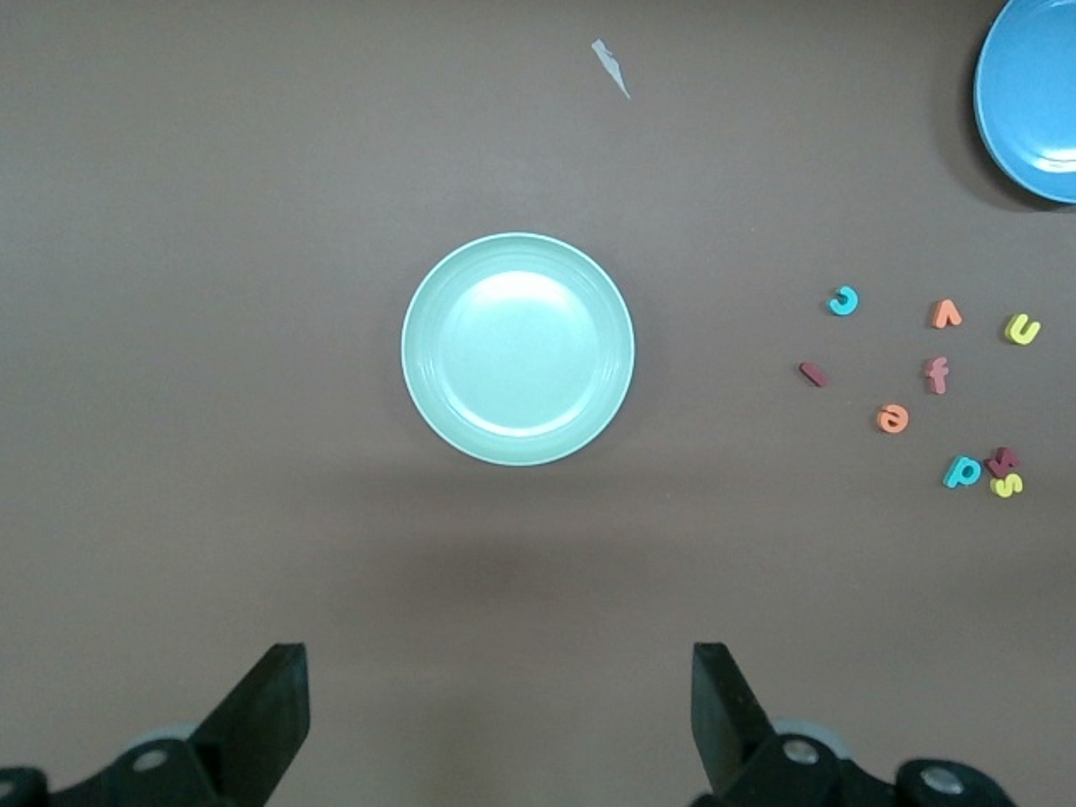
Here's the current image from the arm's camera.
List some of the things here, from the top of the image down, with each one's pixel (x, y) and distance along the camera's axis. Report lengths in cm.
blue plate: [1026, 69]; 54.7 cm
blue letter: [846, 301]; 57.6 cm
orange letter: [945, 313]; 57.9 cm
yellow letter: [1019, 330]; 58.3 cm
mint green plate: [518, 348]; 57.2 cm
orange letter: [891, 419]; 59.1 cm
blue letter: [964, 471]; 59.9 cm

